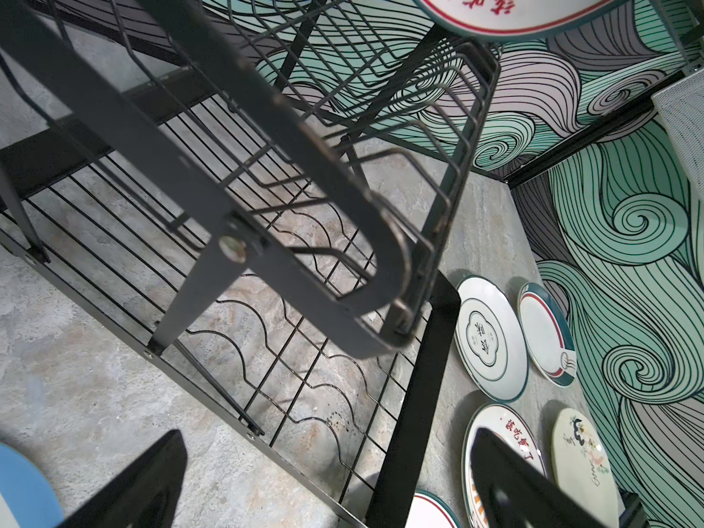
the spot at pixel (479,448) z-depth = 9.2 cm
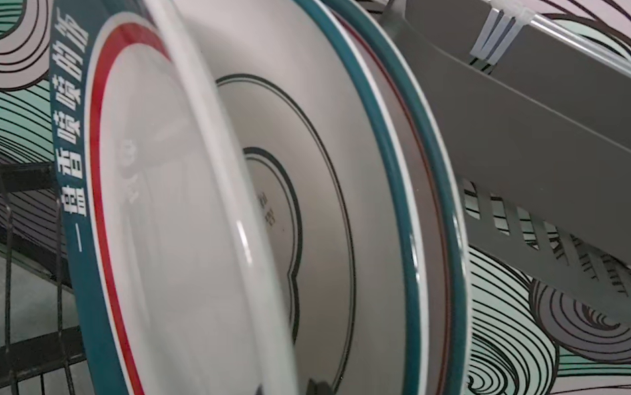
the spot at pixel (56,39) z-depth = 16.2 cm
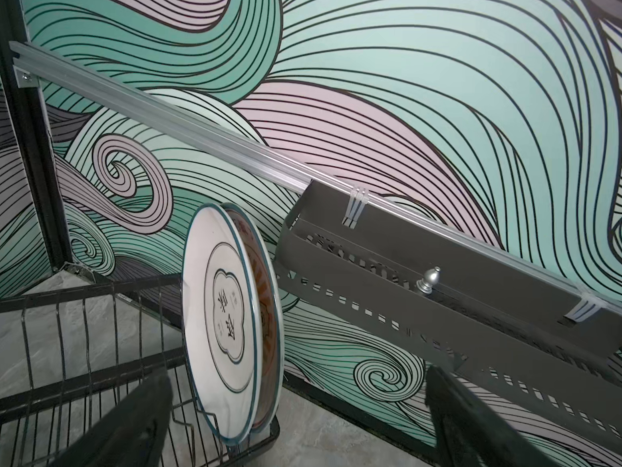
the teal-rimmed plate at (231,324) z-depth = 25.5 cm
